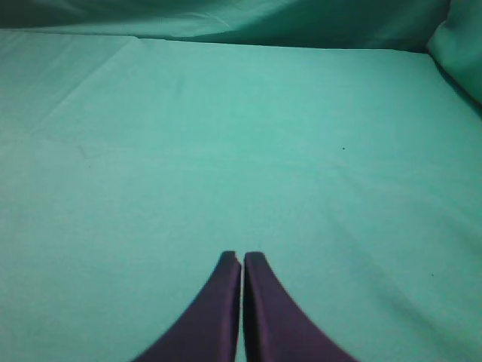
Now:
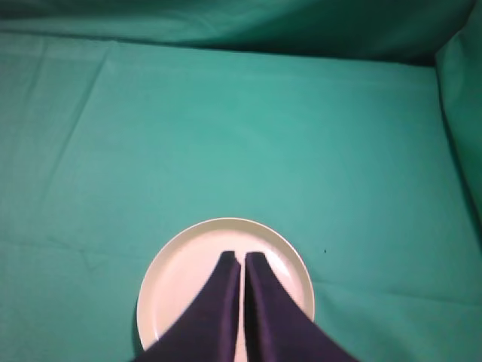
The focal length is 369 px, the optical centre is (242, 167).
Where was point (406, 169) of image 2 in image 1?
[416, 106]
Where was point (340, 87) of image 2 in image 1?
[343, 62]
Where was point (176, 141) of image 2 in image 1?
[187, 88]
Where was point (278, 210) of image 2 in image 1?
[290, 129]
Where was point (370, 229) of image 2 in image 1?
[387, 142]
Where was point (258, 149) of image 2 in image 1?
[268, 93]
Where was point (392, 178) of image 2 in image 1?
[404, 111]
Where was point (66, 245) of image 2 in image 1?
[63, 145]
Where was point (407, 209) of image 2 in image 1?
[423, 129]
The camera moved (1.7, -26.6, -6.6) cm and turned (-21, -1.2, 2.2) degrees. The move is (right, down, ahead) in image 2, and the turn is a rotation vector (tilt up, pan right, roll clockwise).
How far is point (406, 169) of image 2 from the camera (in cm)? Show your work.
Match in image 1: (416, 106)
Lens distortion: small
With the camera's turn undone = (416, 106) rotated by (21, 1.2, -2.2) degrees = (447, -60)
Disparity in y = -60 - 169 = -229 px
Pixels from centre = -60 - 167 = -227 px
Depth = (focal length × move down - pixels from centre × move ahead) / disparity = (369 × (-26.6) - (-227) × (-6.6)) / (-229) = (-9815.4 - 1498.2) / (-229) = -11313.6 / (-229) = 49.4 cm
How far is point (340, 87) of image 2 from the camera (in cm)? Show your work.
Match in image 1: (343, 62)
Lens distortion: small
With the camera's turn undone = (343, 62) rotated by (21, 1.2, -2.2) degrees = (365, -117)
Disparity in y = -117 - 87 = -204 px
Pixels from centre = -117 - 167 = -284 px
Depth = (focal length × move down - pixels from centre × move ahead) / disparity = (369 × (-26.6) - (-284) × (-6.6)) / (-204) = (-9815.4 - 1874.4) / (-204) = -11689.8 / (-204) = 57.3 cm
